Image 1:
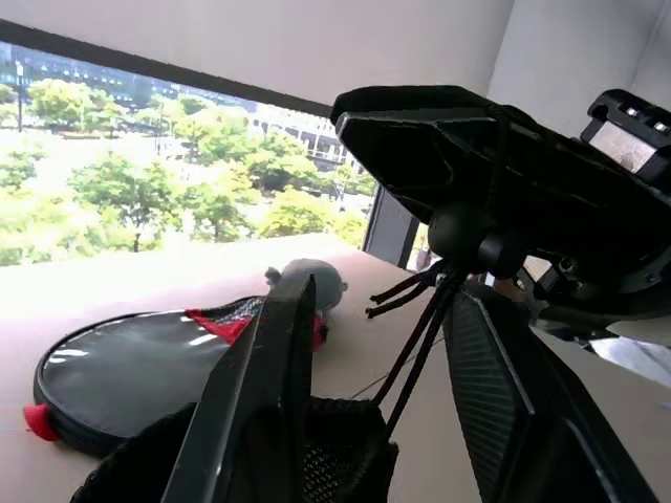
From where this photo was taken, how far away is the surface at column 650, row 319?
The surface at column 650, row 319 sits about 13.3 cm away.
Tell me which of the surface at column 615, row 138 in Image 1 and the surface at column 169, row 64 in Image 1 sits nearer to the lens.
That's the surface at column 615, row 138 in Image 1.
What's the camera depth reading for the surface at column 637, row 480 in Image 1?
5.6 cm.
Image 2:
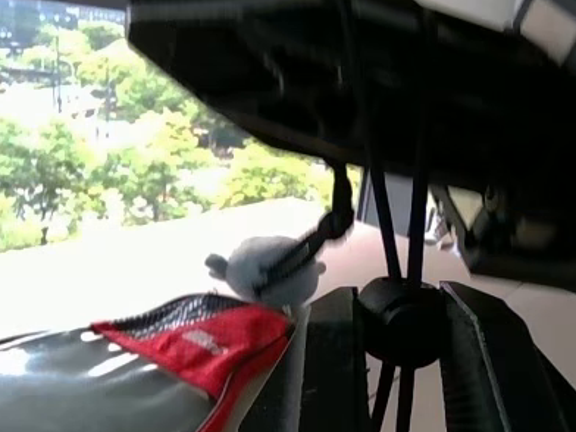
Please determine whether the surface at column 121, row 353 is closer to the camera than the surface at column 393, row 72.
no
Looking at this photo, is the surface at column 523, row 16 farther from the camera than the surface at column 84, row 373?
no
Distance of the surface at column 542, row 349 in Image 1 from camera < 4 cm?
no
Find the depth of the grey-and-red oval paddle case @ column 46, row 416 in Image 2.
The camera is 34.0 cm from the grey-and-red oval paddle case @ column 46, row 416 in Image 2.
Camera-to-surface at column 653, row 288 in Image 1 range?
Its depth is about 12.6 cm.
